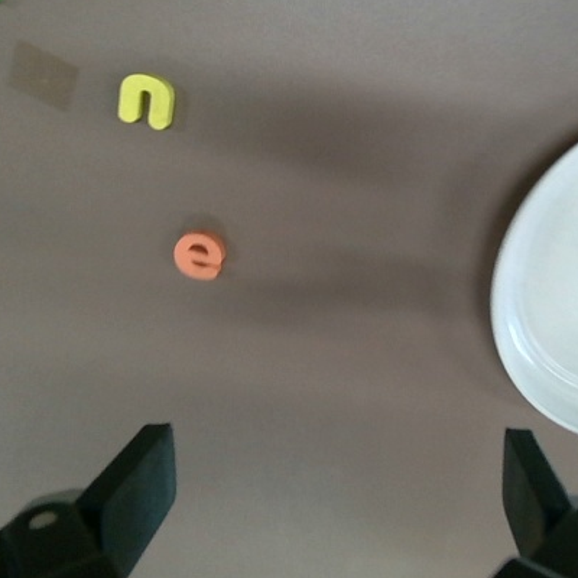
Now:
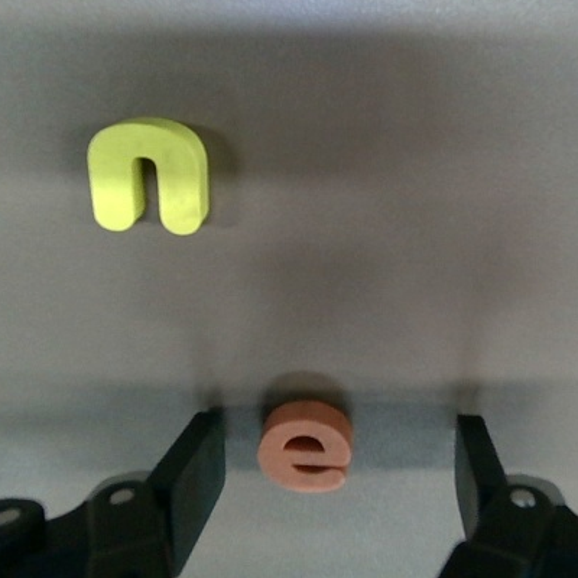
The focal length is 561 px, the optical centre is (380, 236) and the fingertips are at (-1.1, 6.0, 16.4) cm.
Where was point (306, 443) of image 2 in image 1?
[199, 249]
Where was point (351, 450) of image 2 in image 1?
[223, 256]
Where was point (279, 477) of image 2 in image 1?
[183, 267]
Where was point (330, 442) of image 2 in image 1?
[212, 250]
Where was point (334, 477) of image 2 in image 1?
[212, 270]
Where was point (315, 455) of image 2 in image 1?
[203, 257]
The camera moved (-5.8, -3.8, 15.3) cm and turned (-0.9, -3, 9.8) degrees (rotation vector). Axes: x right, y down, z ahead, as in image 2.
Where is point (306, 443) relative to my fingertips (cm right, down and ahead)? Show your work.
In image 1: (199, 249)
Lens distortion: small
With the camera's turn undone = (199, 249) rotated by (0.9, 3, -9.8) degrees = (235, 268)
Parallax in y = 268 - 443 = -175 px
Pixels from centre = 268 - 236 = 32 px
Depth = (focal length · move down - pixels from centre · move ahead) / parallax = (561 · (-3.8) - 32 · 15.3) / (-175) = (-2131.8 - 489.6) / (-175) = -2621.4 / (-175) = 15.0 cm
Right of the camera = (x - centre x) · depth / focal length = (306 - 380) · 15.0 / 561 = -2.0 cm
Down from the camera = (y - centre y) · depth / focal length = (443 - 236) · 15.0 / 561 = 5.5 cm
Offset = (right, down, depth) - fingertips = (-2.0, 5.5, 15.0) - (-1.1, 6.0, 16.4) = (-0.9, -0.5, -1.4) cm
If I closed now, would that point be between the fingertips? yes
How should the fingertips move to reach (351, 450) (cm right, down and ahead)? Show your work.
In image 1: (223, 256)
Lens distortion: small
With the camera's turn undone = (223, 256) rotated by (0.9, 3, -9.8) degrees = (259, 271)
Parallax in y = 271 - 450 = -179 px
Pixels from centre = 271 - 236 = 35 px
Depth = (focal length · move down - pixels from centre · move ahead) / parallax = (561 · (-3.8) - 35 · 15.3) / (-179) = (-2131.8 - 535.5) / (-179) = -2667.3 / (-179) = 14.9 cm
Right of the camera = (x - centre x) · depth / focal length = (351 - 380) · 14.9 / 561 = -0.8 cm
Down from the camera = (y - centre y) · depth / focal length = (450 - 236) · 14.9 / 561 = 5.7 cm
Offset = (right, down, depth) - fingertips = (-0.8, 5.7, 14.9) - (-1.1, 6.0, 16.4) = (0.3, -0.3, -1.5) cm
If I closed now, would that point be between the fingertips? yes
